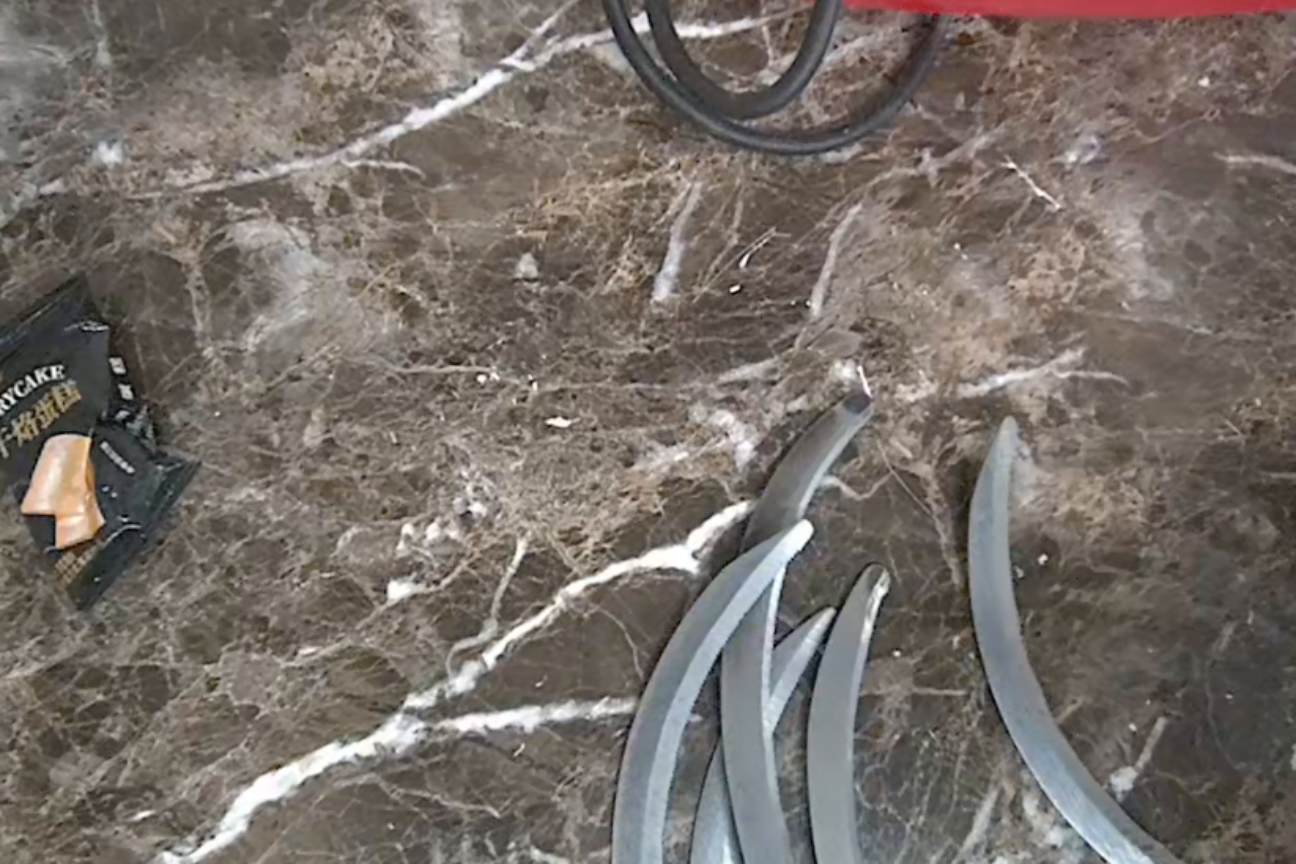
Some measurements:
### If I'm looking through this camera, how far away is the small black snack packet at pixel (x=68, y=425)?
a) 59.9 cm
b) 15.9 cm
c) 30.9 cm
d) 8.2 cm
c) 30.9 cm

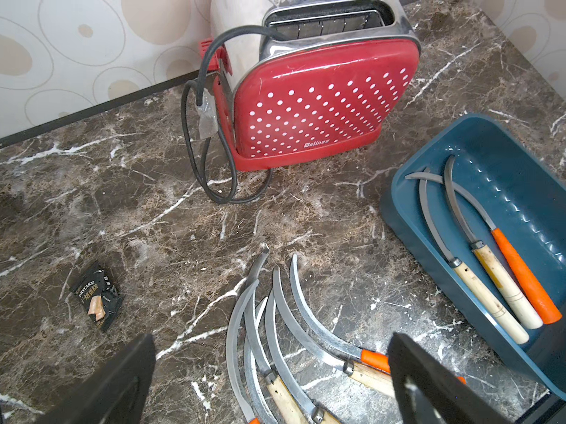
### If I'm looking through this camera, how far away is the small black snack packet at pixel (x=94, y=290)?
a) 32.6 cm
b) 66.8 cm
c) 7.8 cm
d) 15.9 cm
a) 32.6 cm

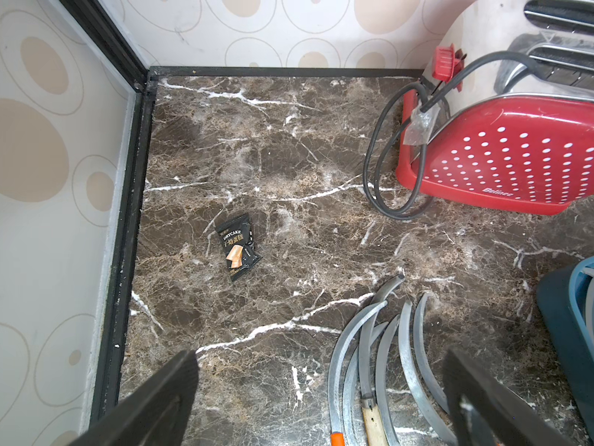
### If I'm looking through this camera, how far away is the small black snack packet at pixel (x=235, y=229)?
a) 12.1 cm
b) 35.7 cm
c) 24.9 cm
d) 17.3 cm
b) 35.7 cm

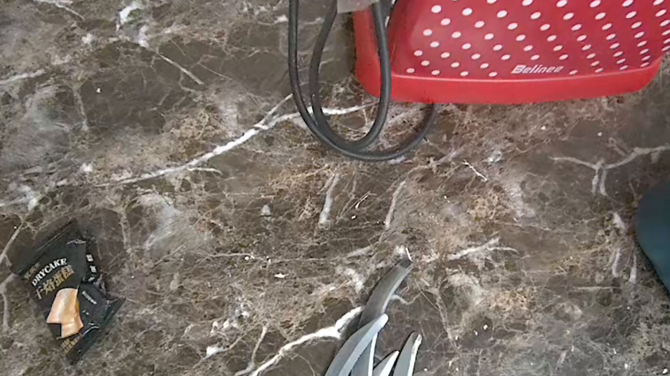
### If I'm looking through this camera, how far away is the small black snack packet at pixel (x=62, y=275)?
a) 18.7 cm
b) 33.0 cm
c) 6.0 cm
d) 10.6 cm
b) 33.0 cm

